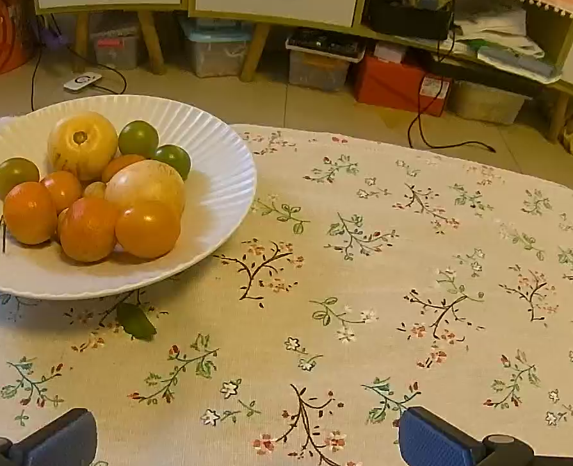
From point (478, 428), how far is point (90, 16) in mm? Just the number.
1203

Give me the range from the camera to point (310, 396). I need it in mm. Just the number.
233

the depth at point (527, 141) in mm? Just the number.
1186

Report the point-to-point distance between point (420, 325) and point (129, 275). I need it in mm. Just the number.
171

